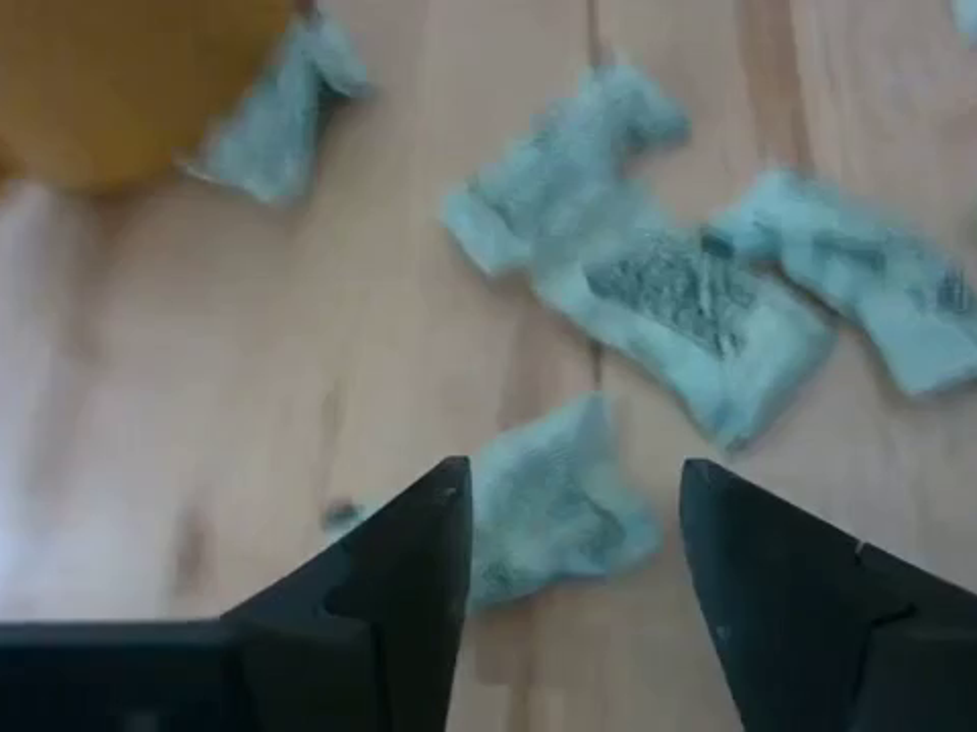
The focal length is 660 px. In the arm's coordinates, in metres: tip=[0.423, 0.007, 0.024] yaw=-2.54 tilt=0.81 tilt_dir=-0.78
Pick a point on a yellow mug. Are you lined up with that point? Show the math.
Yellow mug: at (62, 92)
Going straight down, the gripper lands at: (583, 495)
Gap right in the picture ≈ -0.103 m
Gap up in the picture ≈ 0.083 m
Picture right, in the arm's axes = (cos(yaw), sin(yaw)) = (cos(-2.54), sin(-2.54)) = (-0.824, -0.566)
Picture up, in the arm's axes = (-sin(yaw), cos(yaw)) = (0.566, -0.824)
Move = gap right × picture right + gap up × picture up = -0.103 × (-0.824, -0.566) + 0.083 × (0.566, -0.824) = (0.132, -0.010) m
Target = tip + move = (0.423, 0.007) + (0.132, -0.010) = (0.555, -0.003) m
Length of the move = √(0.132² + (-0.010)²) = 0.132 m
Lined up (within 0.02 m)? 0.132 ≥ 0.02, so no
